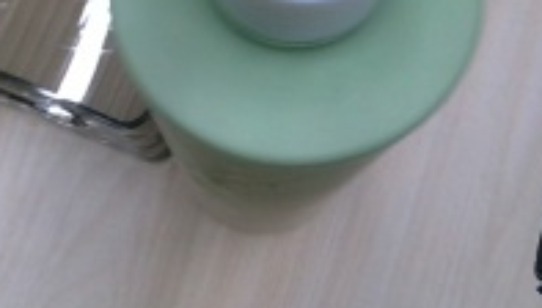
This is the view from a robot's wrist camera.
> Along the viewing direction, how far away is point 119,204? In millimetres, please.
295 millimetres
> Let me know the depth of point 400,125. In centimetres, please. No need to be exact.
12 centimetres
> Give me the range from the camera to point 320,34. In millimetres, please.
113 millimetres
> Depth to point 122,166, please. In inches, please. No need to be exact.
12 inches
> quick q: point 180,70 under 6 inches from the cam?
yep
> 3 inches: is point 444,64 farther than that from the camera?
yep
